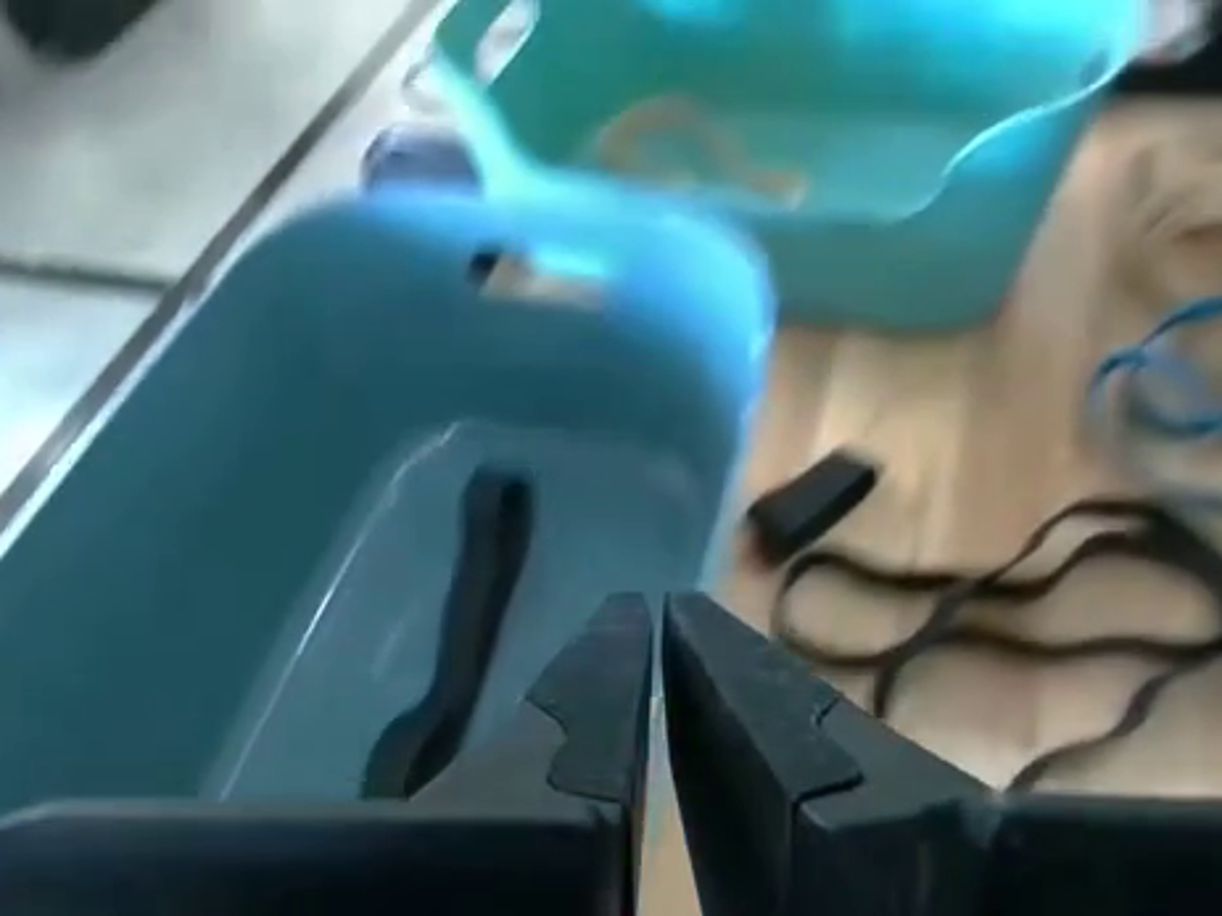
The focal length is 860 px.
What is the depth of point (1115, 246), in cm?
39.0
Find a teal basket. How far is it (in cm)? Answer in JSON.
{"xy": [909, 104], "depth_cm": 44.9}
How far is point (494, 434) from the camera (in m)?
0.38
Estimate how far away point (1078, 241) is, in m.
0.40
